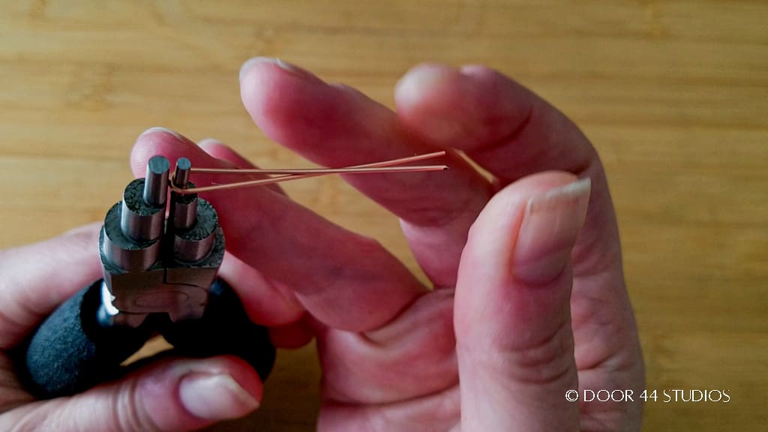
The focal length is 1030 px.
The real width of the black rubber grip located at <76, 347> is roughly 1.8 cm.
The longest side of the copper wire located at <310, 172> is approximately 4.9 cm.
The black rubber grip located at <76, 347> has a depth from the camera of 21.4 cm.
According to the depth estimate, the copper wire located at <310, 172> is 18.0 cm from the camera.
